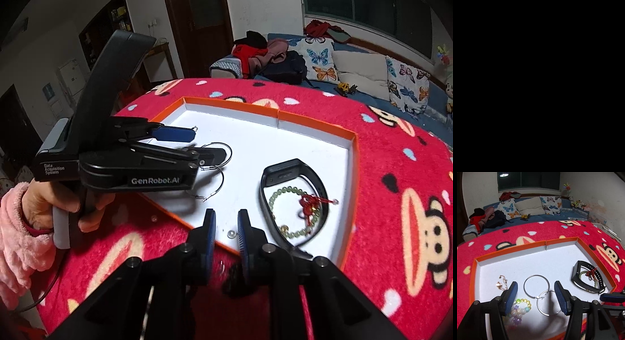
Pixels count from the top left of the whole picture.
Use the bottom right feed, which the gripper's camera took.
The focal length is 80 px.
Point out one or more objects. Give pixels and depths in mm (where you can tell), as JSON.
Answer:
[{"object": "red plush monkey-print cloth", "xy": [548, 230], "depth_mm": 304}, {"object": "black fitness band", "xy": [576, 272]}, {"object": "gold-toned chain bracelet", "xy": [501, 283]}]

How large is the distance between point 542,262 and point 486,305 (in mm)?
148

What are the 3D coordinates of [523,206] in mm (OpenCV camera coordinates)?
(-337, -992, 1345)

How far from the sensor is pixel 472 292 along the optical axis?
0.098 metres

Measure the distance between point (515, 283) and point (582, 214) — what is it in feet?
7.271

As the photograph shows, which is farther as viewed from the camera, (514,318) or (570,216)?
(570,216)

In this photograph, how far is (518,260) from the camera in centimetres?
18.5

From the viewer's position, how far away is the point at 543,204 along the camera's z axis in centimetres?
149.2

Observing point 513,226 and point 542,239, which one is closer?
point 542,239

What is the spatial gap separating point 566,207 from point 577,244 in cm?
218.8

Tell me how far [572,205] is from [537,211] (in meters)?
1.172

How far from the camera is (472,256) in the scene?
19.0 centimetres

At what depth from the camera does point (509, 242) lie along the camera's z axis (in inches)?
9.32

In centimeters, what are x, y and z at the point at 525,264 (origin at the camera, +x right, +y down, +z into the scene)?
(-3.5, 1.8, 17.9)

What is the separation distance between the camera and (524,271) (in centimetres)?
16.5

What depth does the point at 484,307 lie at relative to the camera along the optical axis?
54mm

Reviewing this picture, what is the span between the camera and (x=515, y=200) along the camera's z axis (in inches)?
49.59

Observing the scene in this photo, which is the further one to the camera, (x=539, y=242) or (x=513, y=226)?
(x=513, y=226)
